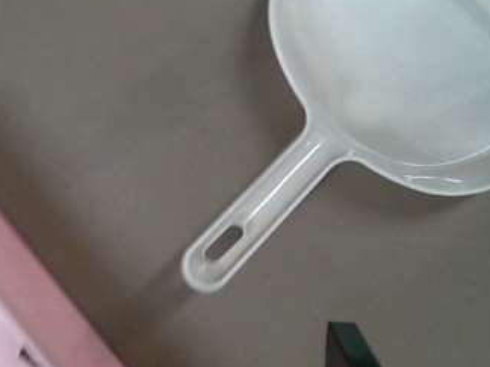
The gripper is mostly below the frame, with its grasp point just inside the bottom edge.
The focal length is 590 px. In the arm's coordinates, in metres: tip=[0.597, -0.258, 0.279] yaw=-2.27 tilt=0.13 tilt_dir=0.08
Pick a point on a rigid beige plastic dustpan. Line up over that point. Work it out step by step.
Rigid beige plastic dustpan: at (422, 79)
Spot straight below the gripper: (211, 218)
Offset right in the picture ≈ 0.154 m
Offset up in the picture ≈ 0.101 m
Picture right, in the arm's axes = (cos(yaw), sin(yaw)) = (cos(-2.27), sin(-2.27)) = (-0.644, -0.765)
Picture up, in the arm's axes = (-sin(yaw), cos(yaw)) = (0.765, -0.644)
Move = offset right * picture right + offset up * picture up = 0.154 * (-0.644, -0.765) + 0.101 * (0.765, -0.644) = (-0.022, -0.183) m
Target = tip + move = (0.597, -0.258) + (-0.022, -0.183) = (0.575, -0.441) m
Length of the move = sqrt((-0.022)^2 + (-0.183)^2) = 0.184 m
Already lined up (within 0.02 m)? 0.184 >= 0.02, so no
